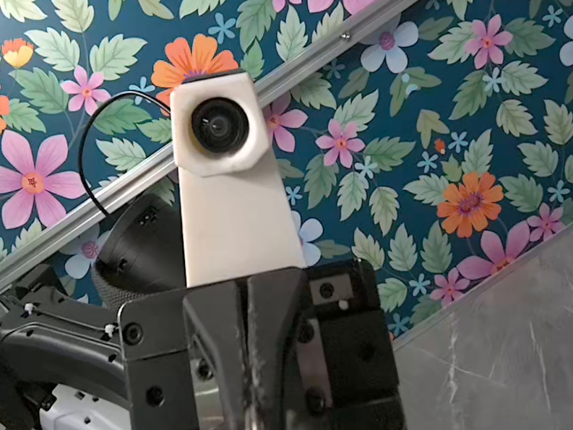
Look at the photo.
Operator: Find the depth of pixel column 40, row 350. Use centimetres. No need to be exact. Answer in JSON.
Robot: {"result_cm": 37}
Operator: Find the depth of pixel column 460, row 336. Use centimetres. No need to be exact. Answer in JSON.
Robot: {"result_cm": 66}
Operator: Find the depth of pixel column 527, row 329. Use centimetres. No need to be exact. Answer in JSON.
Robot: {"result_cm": 61}
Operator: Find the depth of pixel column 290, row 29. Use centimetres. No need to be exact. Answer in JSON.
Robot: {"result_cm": 64}
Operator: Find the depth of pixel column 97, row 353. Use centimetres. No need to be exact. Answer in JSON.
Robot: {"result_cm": 34}
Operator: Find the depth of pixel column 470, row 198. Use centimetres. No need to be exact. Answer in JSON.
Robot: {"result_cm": 75}
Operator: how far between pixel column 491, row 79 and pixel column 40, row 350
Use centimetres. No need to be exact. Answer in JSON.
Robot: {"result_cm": 65}
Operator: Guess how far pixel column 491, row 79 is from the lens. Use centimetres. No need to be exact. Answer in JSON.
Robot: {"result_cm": 70}
